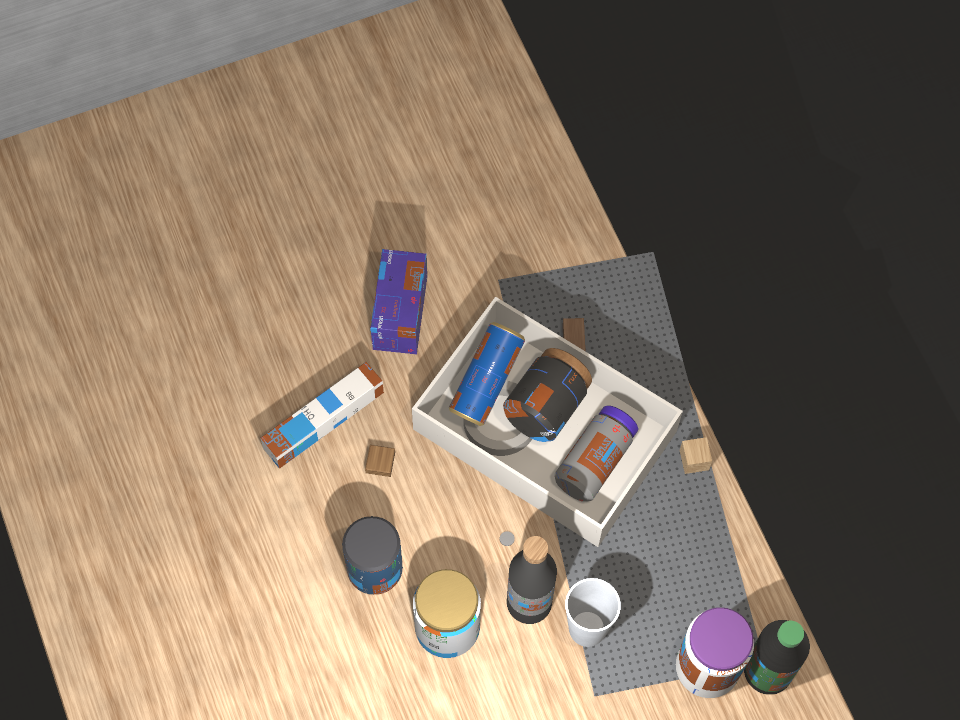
Prompt: I need the actual distance from the box at column 322, row 415 to the can at column 487, row 373, not the on-screen one.
Response: roughly 0.8ft

Prompt: What's the distance between the point at column 557, row 494 and the point at column 702, row 636?
Response: It comes to 1.1ft.

Prompt: How much distance separates the camera from the box at column 322, row 415?
Response: It's roughly 8.2ft from the lens.

Prompt: Is the point at column 702, row 636 at less than 10ft from the camera? (yes/no)
Response: Yes.

Prompt: what's the real distance the jar at column 447, row 613 to the point at column 651, row 462
Response: Roughly 1.2ft.

